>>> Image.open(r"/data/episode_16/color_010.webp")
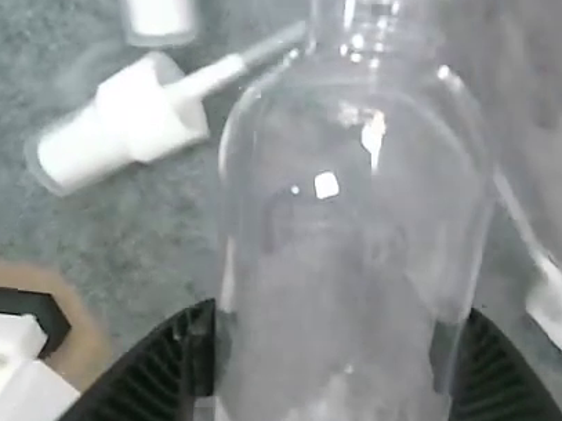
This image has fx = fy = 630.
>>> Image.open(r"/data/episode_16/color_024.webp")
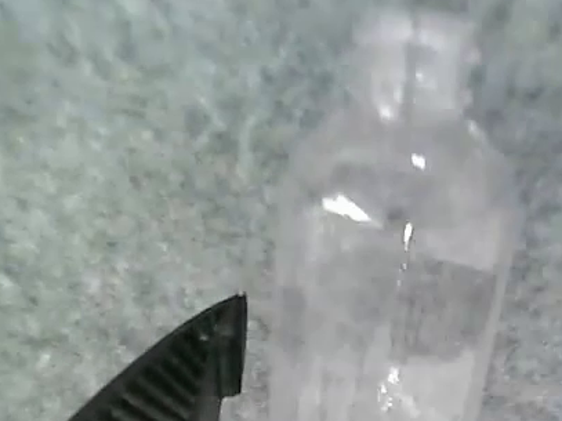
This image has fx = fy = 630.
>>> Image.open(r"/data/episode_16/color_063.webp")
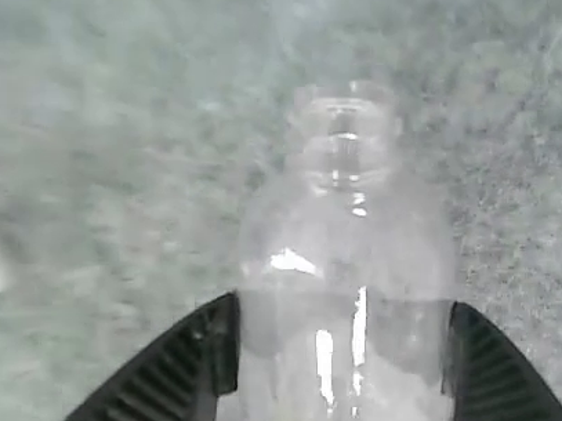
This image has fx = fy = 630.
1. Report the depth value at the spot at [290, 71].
~17.0 centimeters
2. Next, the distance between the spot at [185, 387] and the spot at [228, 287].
~8.7 centimeters
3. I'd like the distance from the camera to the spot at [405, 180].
~17.4 centimeters
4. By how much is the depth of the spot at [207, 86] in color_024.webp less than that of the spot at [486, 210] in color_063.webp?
5.9 centimeters
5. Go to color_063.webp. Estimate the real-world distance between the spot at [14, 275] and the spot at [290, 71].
~10.2 centimeters
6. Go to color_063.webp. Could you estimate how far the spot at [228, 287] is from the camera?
~19.1 centimeters
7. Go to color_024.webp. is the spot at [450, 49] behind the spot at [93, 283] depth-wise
No
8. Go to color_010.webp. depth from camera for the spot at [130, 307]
~18.9 centimeters
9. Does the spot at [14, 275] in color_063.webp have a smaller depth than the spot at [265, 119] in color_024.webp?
No
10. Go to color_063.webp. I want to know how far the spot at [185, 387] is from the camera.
~10.4 centimeters
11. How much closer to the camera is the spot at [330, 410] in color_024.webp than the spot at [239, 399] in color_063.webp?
5.0 centimeters
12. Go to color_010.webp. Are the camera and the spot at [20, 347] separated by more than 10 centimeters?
Yes
